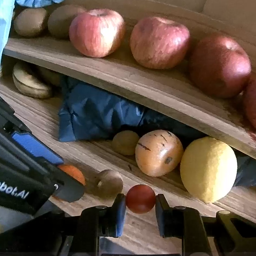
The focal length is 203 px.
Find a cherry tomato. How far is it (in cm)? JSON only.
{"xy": [140, 198], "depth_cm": 14.1}
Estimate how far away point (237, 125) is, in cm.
17.9
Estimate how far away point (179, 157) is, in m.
0.195
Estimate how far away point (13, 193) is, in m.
0.069
